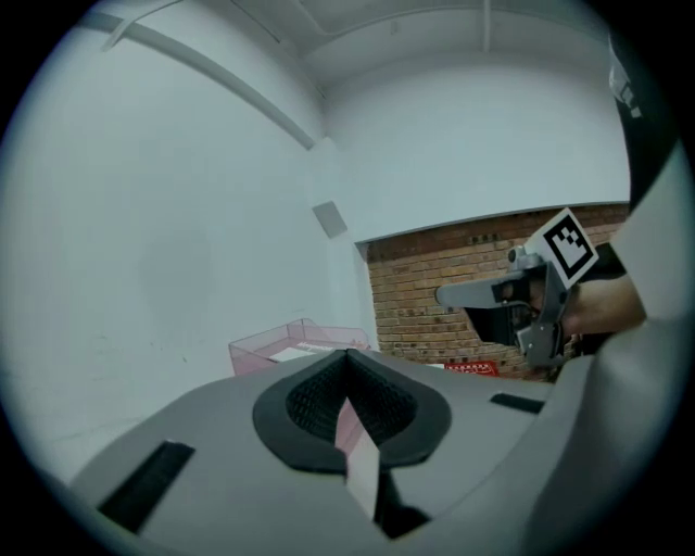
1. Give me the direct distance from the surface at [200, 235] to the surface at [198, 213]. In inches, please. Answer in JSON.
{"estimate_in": 2.6}
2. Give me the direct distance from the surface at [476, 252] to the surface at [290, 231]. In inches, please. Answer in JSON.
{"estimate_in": 40.2}
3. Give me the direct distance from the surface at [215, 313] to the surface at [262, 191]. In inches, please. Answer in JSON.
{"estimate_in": 19.5}
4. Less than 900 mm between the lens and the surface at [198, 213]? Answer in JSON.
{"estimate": true}
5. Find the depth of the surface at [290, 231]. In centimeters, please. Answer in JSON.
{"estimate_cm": 71.5}
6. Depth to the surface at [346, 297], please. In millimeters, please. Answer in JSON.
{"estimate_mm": 947}
